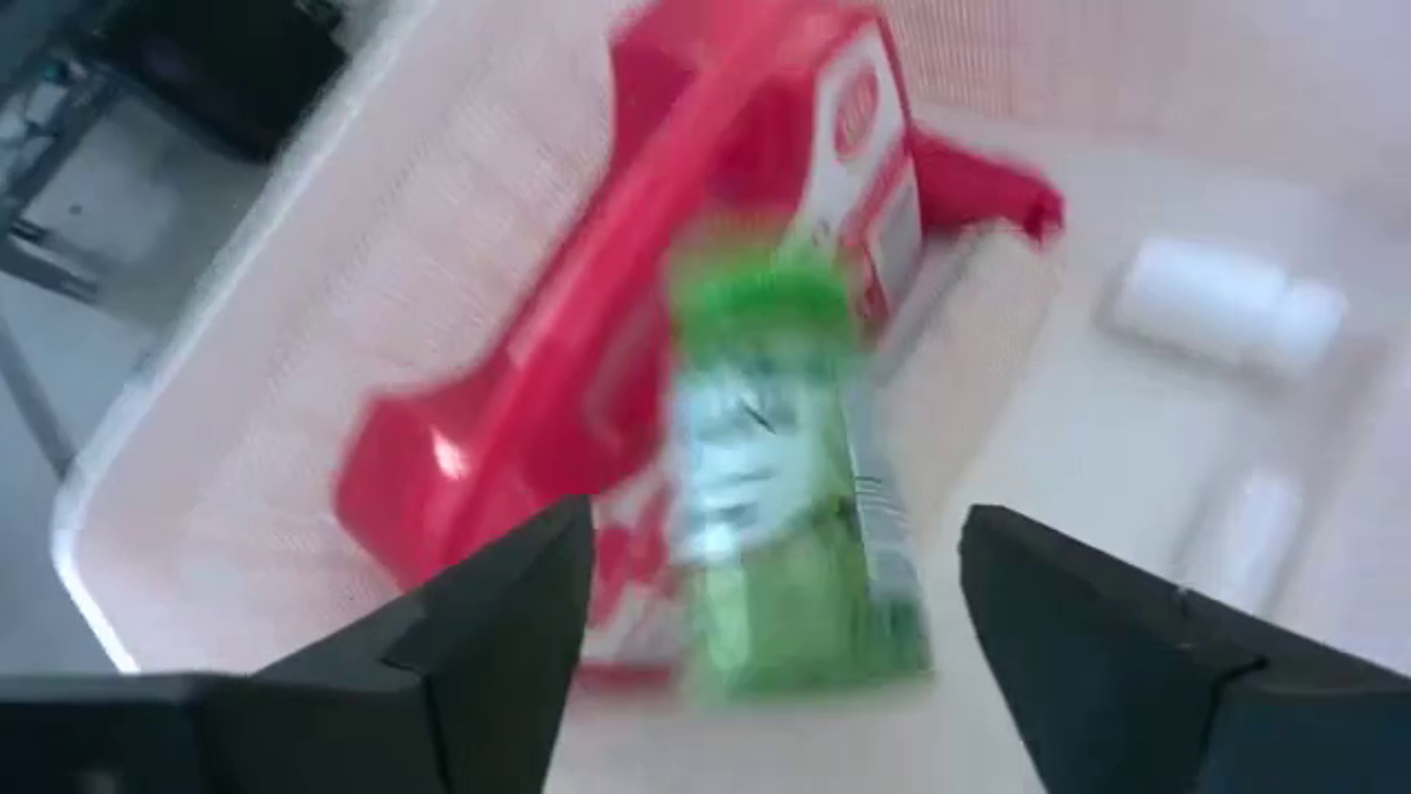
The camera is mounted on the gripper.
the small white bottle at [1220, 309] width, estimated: 5.2 centimetres
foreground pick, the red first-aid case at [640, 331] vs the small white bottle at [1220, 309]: The red first-aid case
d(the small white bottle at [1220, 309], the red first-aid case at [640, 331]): 24.7 centimetres
